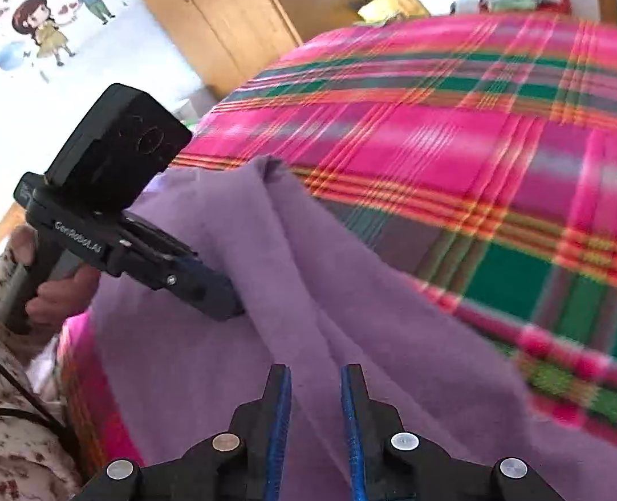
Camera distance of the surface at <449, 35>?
About 38.6 centimeters.
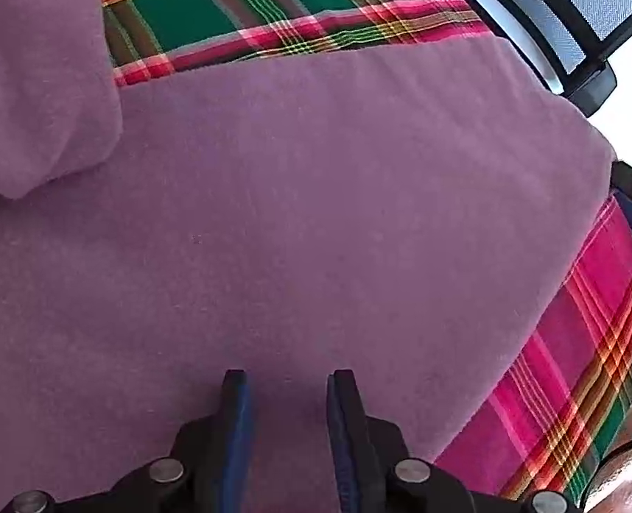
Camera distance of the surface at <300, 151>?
About 16.1 centimeters.
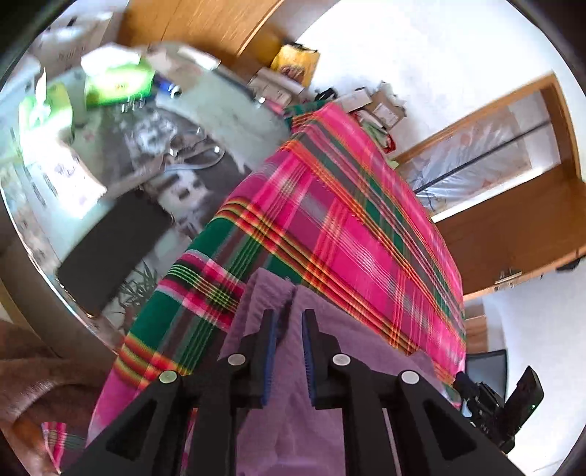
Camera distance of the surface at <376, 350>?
About 19.5 centimeters.
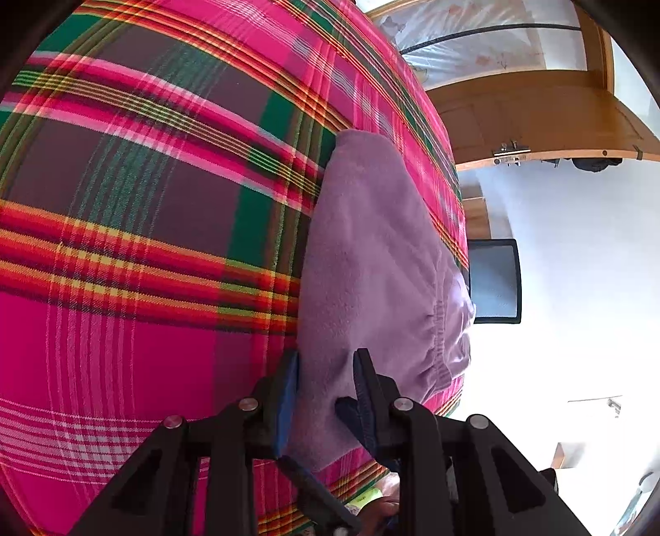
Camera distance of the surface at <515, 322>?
About 97.7 centimeters.
